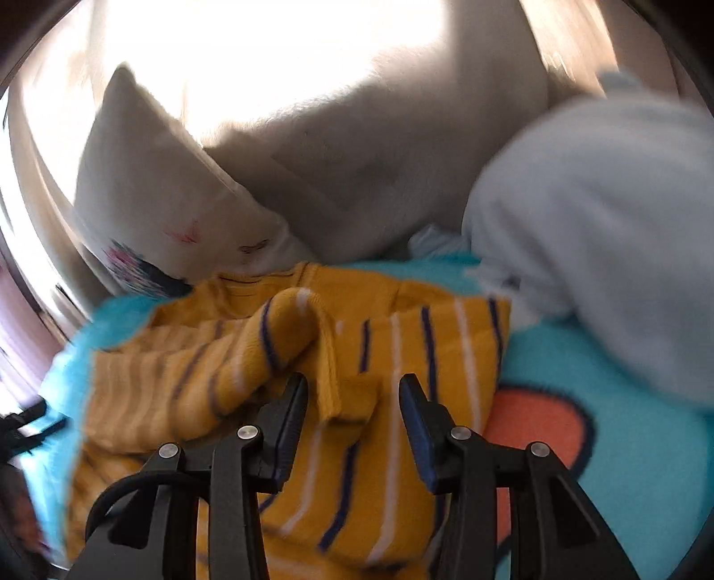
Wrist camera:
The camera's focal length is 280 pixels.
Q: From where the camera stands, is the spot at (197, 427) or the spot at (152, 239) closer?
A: spot at (197, 427)
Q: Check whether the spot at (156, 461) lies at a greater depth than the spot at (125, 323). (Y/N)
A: N
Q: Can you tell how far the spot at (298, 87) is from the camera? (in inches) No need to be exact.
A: 8
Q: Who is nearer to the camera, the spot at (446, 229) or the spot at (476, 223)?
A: spot at (476, 223)
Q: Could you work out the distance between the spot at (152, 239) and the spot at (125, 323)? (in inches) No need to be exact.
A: 10
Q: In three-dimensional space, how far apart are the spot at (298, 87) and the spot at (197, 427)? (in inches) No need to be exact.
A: 11
